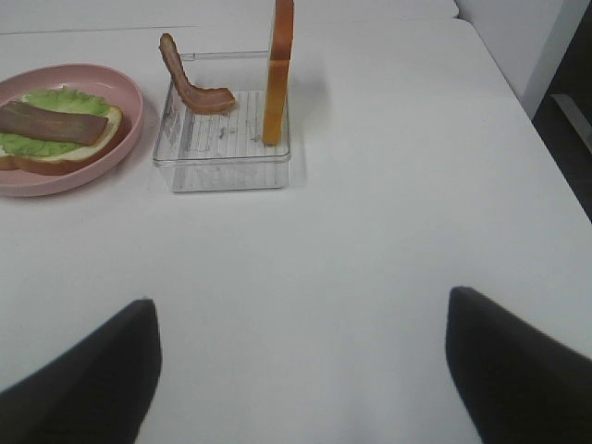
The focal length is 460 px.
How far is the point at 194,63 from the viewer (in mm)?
562

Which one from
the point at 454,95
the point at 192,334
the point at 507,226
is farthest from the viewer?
the point at 454,95

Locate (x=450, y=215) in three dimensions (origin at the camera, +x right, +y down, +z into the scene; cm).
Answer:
(15.0, 1.0, 44.9)

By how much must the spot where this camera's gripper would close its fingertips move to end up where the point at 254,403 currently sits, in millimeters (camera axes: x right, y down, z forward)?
(-30, 113, 217)

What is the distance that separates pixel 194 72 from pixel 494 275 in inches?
16.06

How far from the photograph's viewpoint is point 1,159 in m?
0.479

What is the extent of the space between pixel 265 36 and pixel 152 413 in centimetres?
51.9

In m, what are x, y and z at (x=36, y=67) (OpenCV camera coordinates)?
(-0.348, -0.186, 0.626)

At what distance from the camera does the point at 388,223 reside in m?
0.444

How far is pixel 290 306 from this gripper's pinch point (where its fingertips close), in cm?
27.2

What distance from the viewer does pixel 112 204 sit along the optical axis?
465 millimetres

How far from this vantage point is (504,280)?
0.401 meters

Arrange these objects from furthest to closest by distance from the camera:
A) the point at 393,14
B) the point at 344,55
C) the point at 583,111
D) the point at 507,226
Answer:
the point at 583,111, the point at 393,14, the point at 344,55, the point at 507,226

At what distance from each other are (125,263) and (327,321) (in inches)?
7.46

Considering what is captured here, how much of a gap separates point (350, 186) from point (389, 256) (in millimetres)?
93

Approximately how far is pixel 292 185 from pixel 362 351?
0.615ft

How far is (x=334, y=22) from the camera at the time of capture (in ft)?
2.268

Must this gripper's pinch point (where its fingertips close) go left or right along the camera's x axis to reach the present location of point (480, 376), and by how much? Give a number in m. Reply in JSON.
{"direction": "right", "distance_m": 0.040}

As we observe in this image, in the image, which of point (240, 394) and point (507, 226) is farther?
point (507, 226)

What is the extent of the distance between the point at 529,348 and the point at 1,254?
464 mm

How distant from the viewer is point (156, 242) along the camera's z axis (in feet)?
1.423

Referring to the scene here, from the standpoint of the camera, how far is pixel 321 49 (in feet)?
2.114

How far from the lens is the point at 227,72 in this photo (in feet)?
1.879

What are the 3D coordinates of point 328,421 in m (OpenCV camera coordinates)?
(0.023, 0.152, 0.328)

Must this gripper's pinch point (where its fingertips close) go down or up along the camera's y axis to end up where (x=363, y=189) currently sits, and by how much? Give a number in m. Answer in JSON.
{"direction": "up", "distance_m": 0.048}

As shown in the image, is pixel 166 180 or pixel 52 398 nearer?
pixel 52 398

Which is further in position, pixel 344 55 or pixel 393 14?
pixel 393 14
